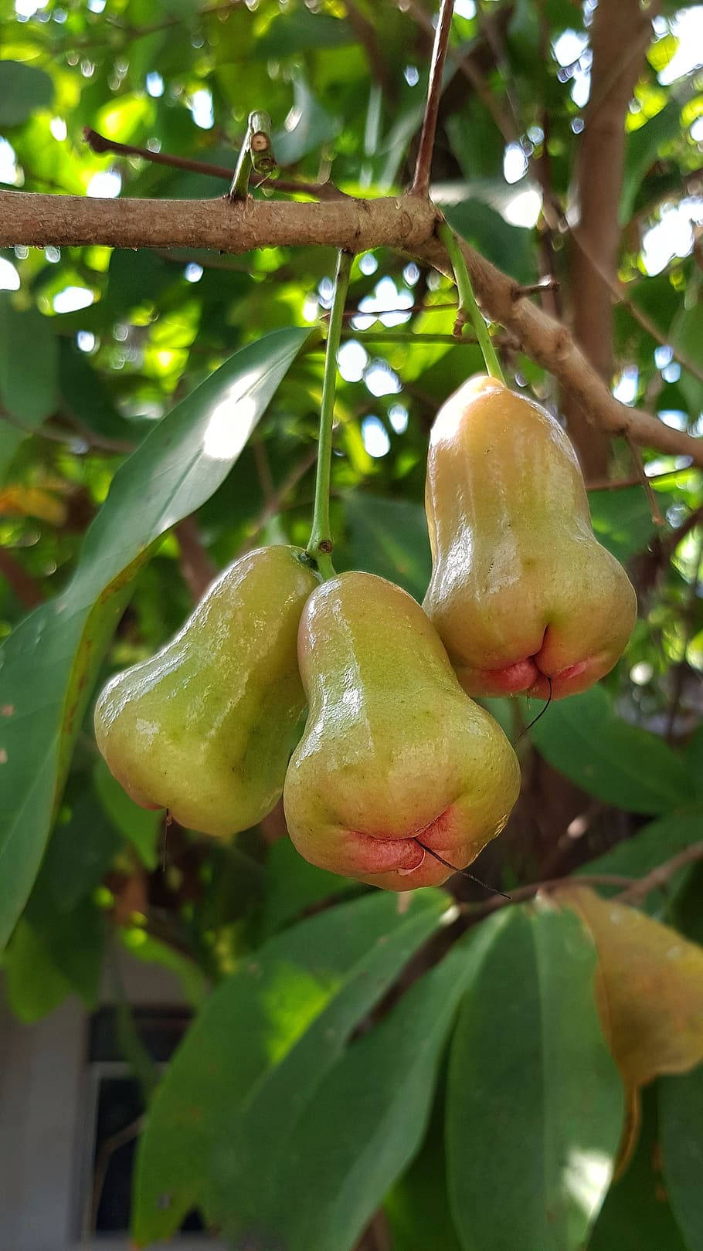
The distance between the lens and the spot at x=53, y=934 is 18 inches.
The picture puts the green leaf located at x=266, y=1063 at a depth of 15 inches.
Seen from the camera, the thin twig located at x=208, y=167 lies at a depth of 9 inches.
By my estimate, the spot at x=275, y=83 is 20 inches from the camera.
Of the spot at x=324, y=939 and the spot at x=178, y=35, the camera is farther from the spot at x=178, y=35.
